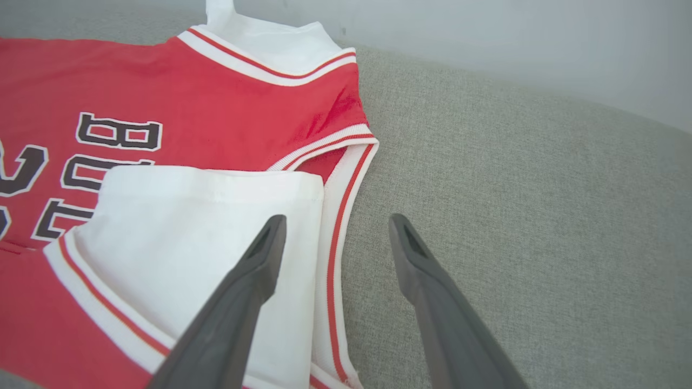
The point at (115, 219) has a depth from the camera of 14.1 cm.
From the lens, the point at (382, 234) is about 16.2 cm away.
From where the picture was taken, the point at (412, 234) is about 9.2 cm away.
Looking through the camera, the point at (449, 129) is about 20.6 cm away.
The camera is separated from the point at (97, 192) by 15.8 cm.
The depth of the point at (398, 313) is 14.4 cm.
